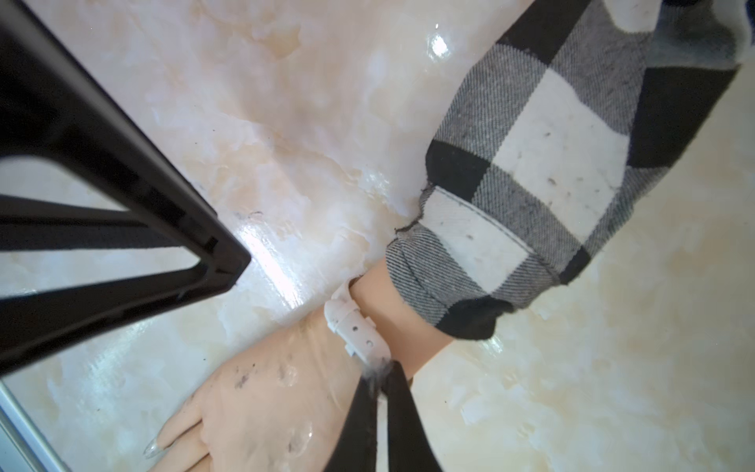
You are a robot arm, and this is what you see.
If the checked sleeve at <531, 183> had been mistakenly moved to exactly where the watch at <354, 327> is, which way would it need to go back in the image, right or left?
right
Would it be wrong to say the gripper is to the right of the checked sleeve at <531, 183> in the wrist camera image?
yes
